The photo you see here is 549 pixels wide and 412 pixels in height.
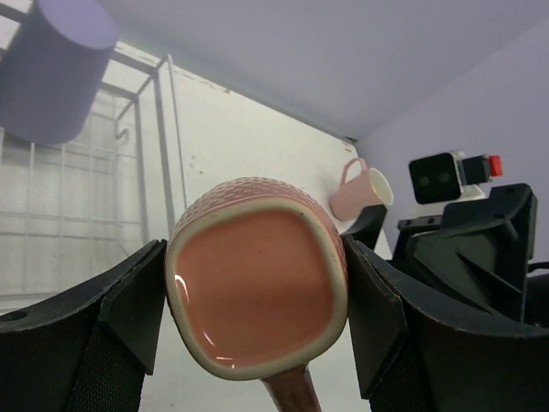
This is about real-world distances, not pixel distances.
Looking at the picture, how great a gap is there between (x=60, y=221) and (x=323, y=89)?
2.057 feet

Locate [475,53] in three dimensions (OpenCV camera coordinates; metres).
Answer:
(0.463, -0.351, 0.815)

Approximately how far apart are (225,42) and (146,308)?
621 millimetres

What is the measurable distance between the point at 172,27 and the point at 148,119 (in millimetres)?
190

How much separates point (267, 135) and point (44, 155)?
1.347ft

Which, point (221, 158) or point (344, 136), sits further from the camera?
point (344, 136)

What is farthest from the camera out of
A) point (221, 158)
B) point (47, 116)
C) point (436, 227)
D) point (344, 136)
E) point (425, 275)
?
point (344, 136)

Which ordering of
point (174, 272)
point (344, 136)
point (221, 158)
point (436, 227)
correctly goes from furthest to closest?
1. point (344, 136)
2. point (221, 158)
3. point (436, 227)
4. point (174, 272)

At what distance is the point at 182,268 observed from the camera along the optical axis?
112 millimetres

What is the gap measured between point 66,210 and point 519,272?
0.409m

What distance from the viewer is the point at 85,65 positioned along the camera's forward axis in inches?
11.40

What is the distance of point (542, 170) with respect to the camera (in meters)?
0.731

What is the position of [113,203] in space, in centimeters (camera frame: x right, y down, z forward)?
(-19.2, -0.3, 42.4)

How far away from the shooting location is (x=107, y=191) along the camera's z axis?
426mm

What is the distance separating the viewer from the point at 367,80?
824mm

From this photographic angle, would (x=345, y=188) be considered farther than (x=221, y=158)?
Yes

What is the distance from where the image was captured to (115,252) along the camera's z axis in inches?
15.76

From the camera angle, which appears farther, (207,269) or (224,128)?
(224,128)

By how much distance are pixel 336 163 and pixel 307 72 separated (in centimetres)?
23.0

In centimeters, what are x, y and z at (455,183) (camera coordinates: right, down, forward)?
(14.8, -1.8, 29.0)

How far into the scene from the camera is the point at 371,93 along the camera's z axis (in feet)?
2.855

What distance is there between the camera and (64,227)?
0.375m

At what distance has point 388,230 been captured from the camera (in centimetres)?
94.6
